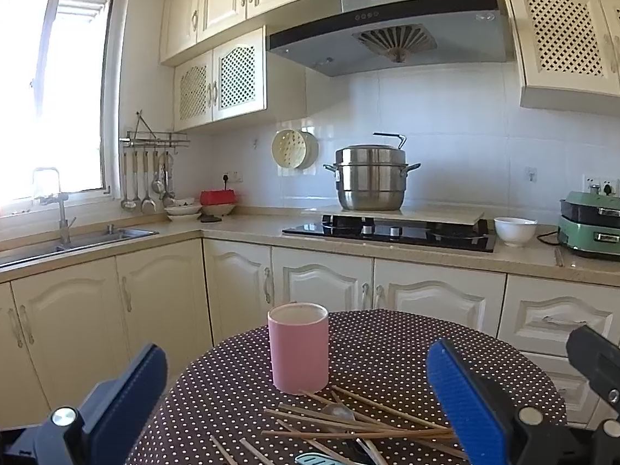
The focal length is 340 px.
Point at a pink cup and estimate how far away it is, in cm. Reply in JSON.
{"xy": [298, 349], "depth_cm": 42.9}
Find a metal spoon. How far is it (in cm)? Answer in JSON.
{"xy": [339, 413], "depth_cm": 36.8}
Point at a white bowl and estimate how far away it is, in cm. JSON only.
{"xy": [516, 231], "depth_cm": 89.4}
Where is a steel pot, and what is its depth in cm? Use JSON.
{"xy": [372, 179], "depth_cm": 120.1}
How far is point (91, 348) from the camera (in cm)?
107.1
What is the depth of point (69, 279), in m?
0.99
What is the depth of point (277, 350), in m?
0.44
